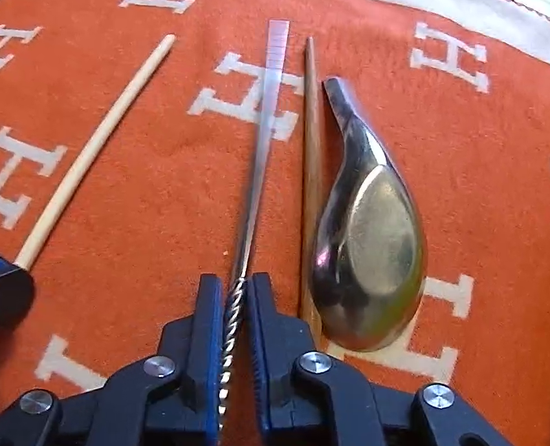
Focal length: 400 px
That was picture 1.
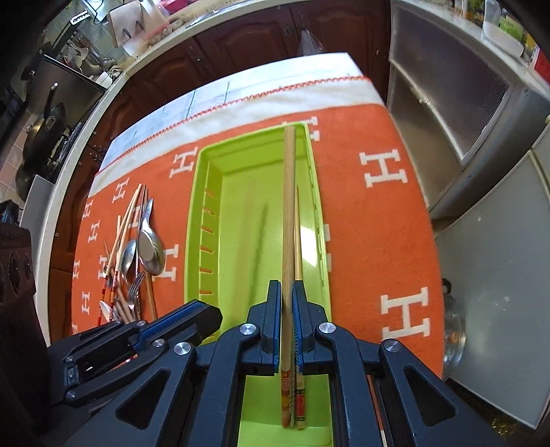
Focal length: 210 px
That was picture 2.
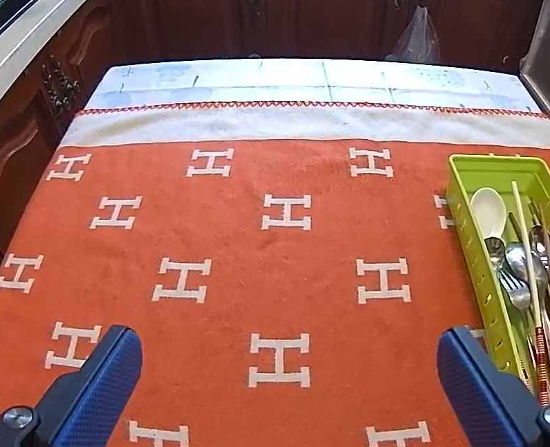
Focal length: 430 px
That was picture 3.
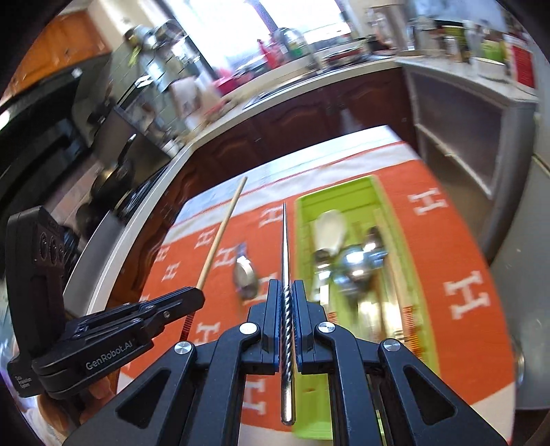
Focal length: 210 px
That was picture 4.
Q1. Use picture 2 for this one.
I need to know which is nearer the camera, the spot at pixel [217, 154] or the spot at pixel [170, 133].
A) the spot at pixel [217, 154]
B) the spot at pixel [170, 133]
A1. A

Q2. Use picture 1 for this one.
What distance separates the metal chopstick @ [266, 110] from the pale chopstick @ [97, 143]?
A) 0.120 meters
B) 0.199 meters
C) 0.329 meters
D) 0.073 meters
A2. D

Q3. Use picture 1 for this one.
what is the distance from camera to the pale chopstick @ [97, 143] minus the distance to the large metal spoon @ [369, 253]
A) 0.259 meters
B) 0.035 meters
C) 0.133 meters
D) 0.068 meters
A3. B

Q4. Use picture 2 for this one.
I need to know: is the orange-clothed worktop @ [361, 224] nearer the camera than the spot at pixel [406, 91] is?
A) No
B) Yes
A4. B

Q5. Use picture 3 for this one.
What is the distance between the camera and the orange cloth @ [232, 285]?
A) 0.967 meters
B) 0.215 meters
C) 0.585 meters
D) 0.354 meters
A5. D

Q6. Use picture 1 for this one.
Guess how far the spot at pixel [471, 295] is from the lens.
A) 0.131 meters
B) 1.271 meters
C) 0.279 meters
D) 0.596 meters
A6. A

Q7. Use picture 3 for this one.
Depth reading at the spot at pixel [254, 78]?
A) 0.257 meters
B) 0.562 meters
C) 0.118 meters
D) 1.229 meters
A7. B

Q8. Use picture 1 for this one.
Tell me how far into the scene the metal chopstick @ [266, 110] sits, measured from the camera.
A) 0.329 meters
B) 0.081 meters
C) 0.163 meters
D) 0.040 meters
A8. C

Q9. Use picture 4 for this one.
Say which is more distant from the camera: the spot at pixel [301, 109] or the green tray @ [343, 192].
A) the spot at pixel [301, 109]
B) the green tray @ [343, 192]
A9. A

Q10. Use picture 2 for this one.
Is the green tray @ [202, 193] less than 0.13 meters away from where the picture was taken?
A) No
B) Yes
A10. A

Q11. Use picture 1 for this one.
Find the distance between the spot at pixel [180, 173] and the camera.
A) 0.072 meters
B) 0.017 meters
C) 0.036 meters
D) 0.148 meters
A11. D

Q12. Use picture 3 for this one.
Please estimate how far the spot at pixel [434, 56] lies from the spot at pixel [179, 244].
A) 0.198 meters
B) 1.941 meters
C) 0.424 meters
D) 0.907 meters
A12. D

